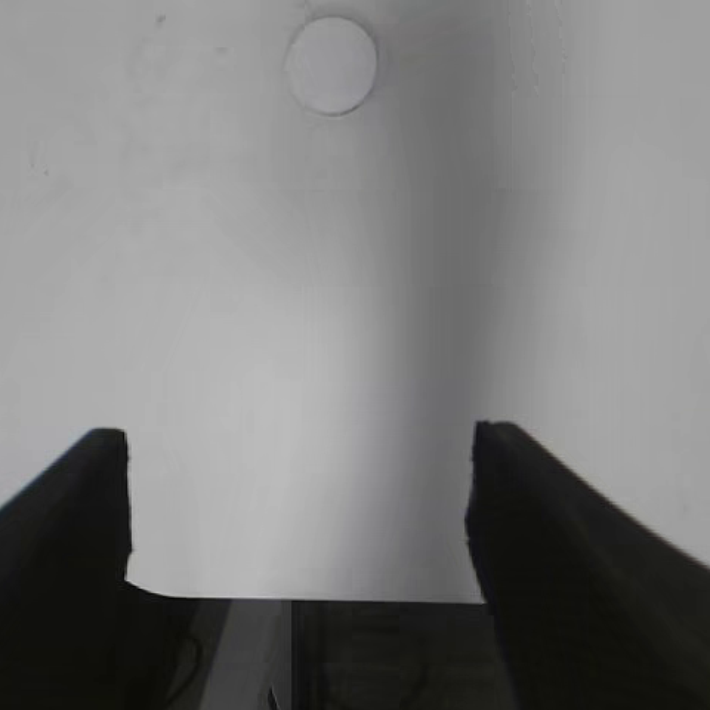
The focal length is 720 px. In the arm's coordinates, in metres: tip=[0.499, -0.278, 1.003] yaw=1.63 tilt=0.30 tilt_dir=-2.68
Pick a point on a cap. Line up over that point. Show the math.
Cap: at (333, 62)
Where the gripper would land: (349, 314)
Gap right in the image ≈ -0.007 m
Gap up in the image ≈ 0.111 m
Image right, in the arm's axes = (cos(yaw), sin(yaw)) = (cos(1.63), sin(1.63)) = (-0.059, 0.998)
Image up, in the arm's axes = (-sin(yaw), cos(yaw)) = (-0.998, -0.059)
Move = gap right * image right + gap up * image up = -0.007 * (-0.059, 0.998) + 0.111 * (-0.998, -0.059) = (-0.110, -0.014) m
Goal = tip + move = (0.499, -0.278) + (-0.110, -0.014) = (0.389, -0.292) m
Distance to move = sqrt((-0.110)^2 + (-0.014)^2) = 0.111 m
Lined up before the move (within 0.02 m)? 0.111 >= 0.02, so no
